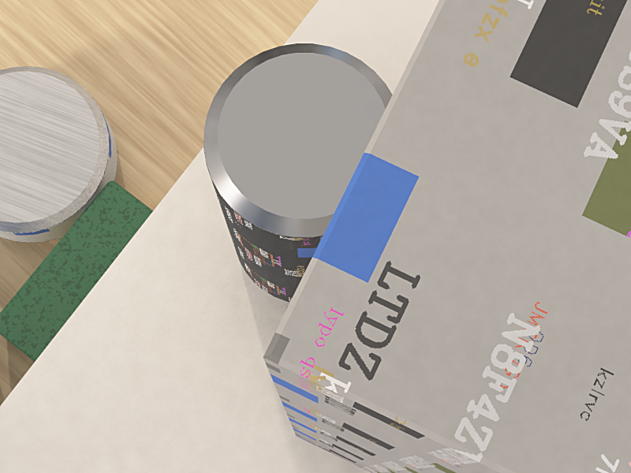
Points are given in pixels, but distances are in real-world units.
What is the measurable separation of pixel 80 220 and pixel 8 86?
77mm

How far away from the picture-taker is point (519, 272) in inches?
6.17

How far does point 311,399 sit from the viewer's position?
191 millimetres

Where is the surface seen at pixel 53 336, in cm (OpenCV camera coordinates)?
(-12.6, 4.8, 59.9)

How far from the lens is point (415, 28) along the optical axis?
0.471 m

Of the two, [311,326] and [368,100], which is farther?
[368,100]

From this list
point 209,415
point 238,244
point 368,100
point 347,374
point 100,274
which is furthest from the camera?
point 100,274

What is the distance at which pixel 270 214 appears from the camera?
0.320 meters

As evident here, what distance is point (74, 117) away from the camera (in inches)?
24.16

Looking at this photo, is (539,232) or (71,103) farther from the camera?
(71,103)

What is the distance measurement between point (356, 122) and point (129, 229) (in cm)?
30.3

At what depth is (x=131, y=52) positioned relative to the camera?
0.657 meters

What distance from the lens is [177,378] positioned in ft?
1.462

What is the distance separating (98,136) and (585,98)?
473mm

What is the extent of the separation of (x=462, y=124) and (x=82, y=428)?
0.311m

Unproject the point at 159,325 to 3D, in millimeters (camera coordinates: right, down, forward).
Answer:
(-56, 32, 449)

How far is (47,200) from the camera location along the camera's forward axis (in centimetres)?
60.6
